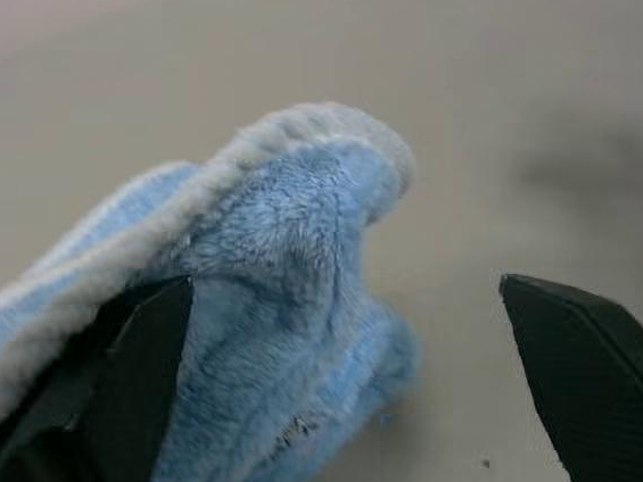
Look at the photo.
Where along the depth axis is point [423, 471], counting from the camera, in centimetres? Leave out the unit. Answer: 12.5
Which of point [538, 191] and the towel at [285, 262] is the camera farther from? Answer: point [538, 191]
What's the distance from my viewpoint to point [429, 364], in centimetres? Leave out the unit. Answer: 14.4
